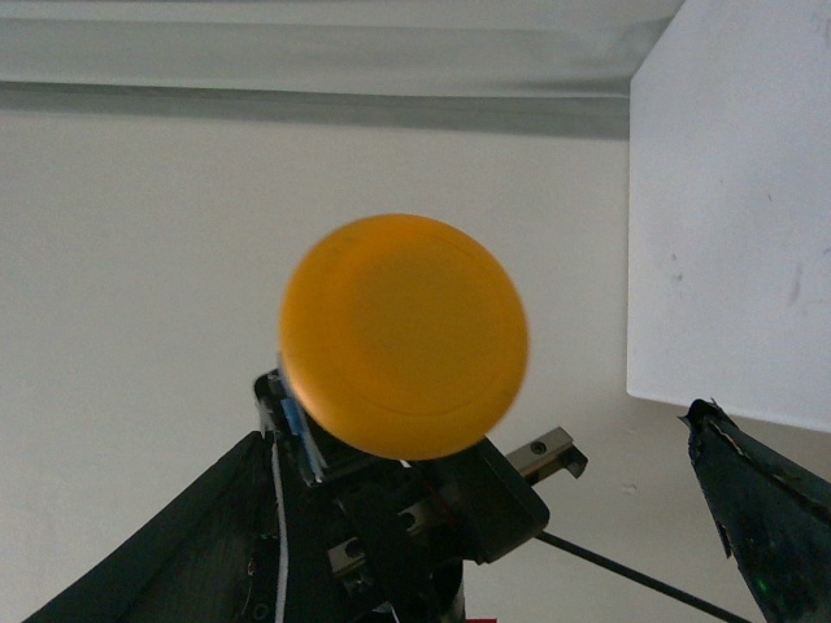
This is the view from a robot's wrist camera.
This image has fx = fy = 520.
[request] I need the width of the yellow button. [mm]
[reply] 38
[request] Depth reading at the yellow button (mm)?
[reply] 77
